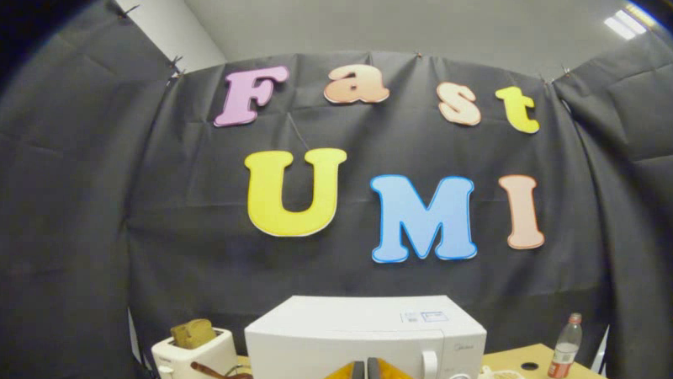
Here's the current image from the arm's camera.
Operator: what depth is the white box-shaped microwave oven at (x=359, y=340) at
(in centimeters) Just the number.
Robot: 37.2
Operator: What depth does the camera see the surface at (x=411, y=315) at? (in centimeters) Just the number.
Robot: 47.7
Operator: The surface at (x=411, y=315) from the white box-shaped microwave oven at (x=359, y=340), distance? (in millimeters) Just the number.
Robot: 160
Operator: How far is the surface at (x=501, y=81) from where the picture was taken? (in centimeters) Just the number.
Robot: 111.6
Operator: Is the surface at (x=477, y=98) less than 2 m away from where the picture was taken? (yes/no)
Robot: Yes
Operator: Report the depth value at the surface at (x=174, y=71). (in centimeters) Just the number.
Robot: 120.1
